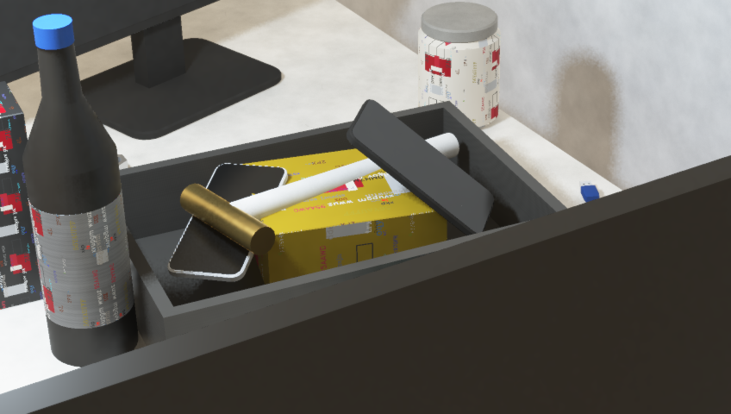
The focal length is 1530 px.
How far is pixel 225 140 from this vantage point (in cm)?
166.5

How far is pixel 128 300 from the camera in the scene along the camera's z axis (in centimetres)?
130.1

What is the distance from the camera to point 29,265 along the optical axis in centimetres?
137.6

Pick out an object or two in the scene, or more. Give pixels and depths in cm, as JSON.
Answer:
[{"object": "monitor", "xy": [156, 71], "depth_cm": 175.9}, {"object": "phone", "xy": [421, 168], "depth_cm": 138.2}]

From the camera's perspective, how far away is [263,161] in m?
1.466

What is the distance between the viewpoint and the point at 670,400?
89.4cm

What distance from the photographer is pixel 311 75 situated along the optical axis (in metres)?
1.805

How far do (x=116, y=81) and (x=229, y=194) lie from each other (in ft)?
1.374

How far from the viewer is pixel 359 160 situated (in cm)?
146.3

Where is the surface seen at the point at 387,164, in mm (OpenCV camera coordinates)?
(19, -38, 1355)

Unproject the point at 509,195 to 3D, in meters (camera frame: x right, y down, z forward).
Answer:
(0.137, -0.011, 1.451)

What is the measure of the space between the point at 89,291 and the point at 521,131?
585 mm

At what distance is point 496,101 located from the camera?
1.673 meters

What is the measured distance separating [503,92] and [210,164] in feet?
2.295

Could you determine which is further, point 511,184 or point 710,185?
point 511,184

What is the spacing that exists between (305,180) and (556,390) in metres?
0.604

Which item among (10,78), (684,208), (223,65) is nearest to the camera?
(684,208)

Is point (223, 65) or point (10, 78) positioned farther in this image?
point (223, 65)
